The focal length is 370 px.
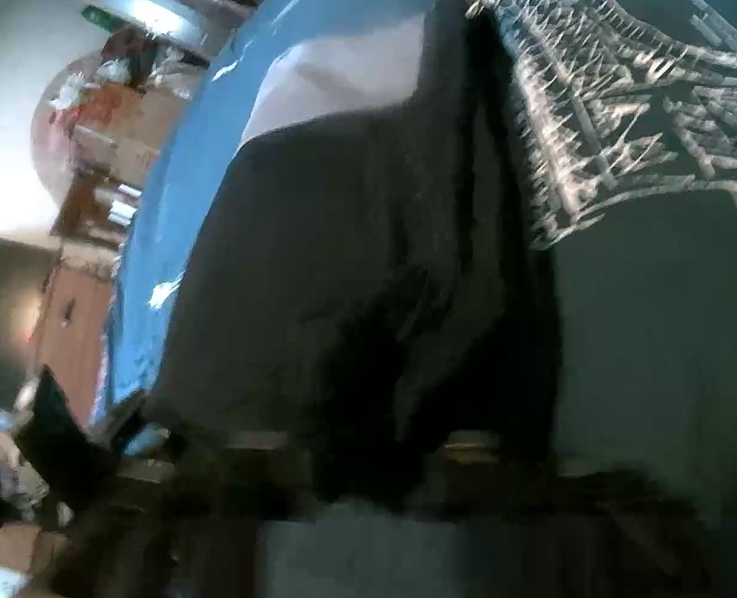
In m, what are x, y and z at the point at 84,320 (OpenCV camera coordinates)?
(-1.199, 0.106, 1.245)

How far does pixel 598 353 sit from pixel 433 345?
0.057m

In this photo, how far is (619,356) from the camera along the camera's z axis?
96mm

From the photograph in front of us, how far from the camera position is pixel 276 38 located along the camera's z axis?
51.6 cm

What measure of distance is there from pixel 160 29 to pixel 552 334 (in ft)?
8.561

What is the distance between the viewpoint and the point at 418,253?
142 millimetres

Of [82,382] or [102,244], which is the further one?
[102,244]

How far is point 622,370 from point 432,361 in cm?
6.5

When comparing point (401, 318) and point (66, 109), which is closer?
point (401, 318)

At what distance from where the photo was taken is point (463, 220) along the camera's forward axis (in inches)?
5.39

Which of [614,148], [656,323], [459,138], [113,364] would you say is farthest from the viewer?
[113,364]

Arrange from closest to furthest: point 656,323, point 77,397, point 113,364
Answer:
1. point 656,323
2. point 113,364
3. point 77,397

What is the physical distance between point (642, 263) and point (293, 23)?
2.011 feet

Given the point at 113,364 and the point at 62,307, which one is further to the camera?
the point at 62,307

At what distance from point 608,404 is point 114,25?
122.96 inches

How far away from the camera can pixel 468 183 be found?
142 mm

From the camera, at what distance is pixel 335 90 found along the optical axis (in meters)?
0.255

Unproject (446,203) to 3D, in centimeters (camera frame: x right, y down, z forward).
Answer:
(3.0, -3.7, 14.0)

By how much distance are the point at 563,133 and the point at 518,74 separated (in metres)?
0.048

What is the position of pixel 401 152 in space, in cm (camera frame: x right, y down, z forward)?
(1.6, -6.9, 16.6)

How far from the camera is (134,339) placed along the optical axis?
0.569m

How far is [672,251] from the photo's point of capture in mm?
88

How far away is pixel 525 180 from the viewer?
0.140 meters
